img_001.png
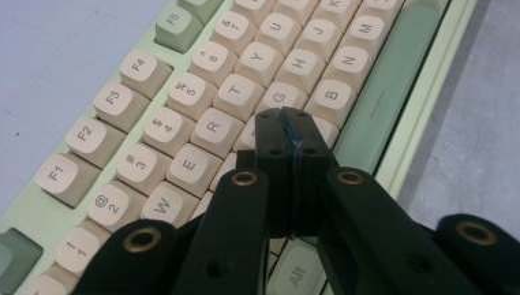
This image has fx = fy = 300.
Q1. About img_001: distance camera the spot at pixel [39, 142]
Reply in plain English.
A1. The spot at pixel [39, 142] is at a depth of 17.7 centimetres.

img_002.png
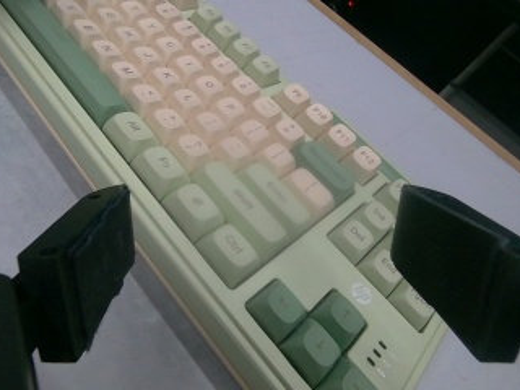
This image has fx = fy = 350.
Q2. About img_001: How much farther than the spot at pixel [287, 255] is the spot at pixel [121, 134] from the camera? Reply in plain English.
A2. Relative to the spot at pixel [287, 255], the spot at pixel [121, 134] is further back by 2.8 centimetres.

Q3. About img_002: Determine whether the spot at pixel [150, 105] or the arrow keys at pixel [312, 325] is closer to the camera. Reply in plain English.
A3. Comparing how far the spot at pixel [150, 105] and the arrow keys at pixel [312, 325] are from the camera, the nearer is the arrow keys at pixel [312, 325].

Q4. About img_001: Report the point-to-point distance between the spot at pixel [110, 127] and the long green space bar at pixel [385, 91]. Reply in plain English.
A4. In the real scene, the spot at pixel [110, 127] and the long green space bar at pixel [385, 91] are separated by 11.6 centimetres, point to point.

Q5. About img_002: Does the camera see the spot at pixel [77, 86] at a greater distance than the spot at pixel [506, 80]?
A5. Nope.

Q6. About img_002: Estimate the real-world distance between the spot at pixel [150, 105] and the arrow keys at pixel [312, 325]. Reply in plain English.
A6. Measured point to point, the spot at pixel [150, 105] and the arrow keys at pixel [312, 325] are 12.2 centimetres apart.

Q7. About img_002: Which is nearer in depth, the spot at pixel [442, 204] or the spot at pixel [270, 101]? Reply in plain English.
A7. Of the spot at pixel [270, 101] and the spot at pixel [442, 204], the one nearer the lens is the spot at pixel [442, 204].

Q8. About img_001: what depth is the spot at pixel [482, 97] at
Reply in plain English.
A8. The distance from the camera to the spot at pixel [482, 97] is 14.0 centimetres.

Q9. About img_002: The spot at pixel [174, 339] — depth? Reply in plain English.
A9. From the look of it, the spot at pixel [174, 339] is 13.6 centimetres from the camera.

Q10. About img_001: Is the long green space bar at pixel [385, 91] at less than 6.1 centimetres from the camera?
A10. Nope.

